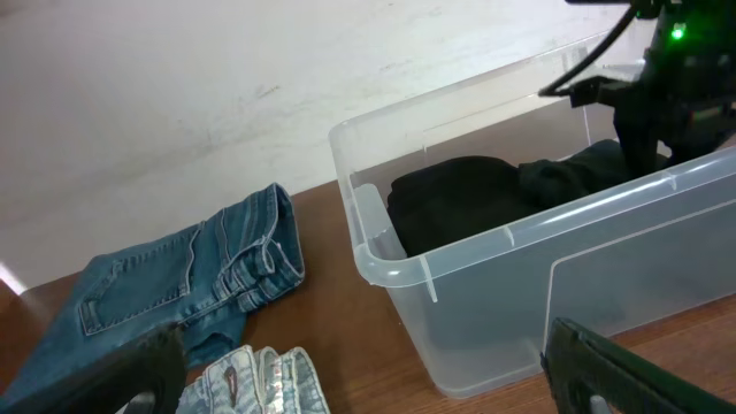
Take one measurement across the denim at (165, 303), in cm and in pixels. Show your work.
Physical size ≈ 30.8 cm
Endpoints: (26, 361), (300, 248)
Apparent size = √((300 − 26)² + (361 − 248)²) = 296 px
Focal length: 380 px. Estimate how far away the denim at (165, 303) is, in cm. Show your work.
Distance = focal length × physical size ÷ apparent size = 380 × 30.8 ÷ 296 = 39.5 cm
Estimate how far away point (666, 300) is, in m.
0.242
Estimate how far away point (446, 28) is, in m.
0.556
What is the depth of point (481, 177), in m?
0.390
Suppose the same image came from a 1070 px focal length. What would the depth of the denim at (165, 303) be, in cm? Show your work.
Distance = focal length × physical size ÷ apparent size = 1070 × 30.8 ÷ 296 = 111.3 cm
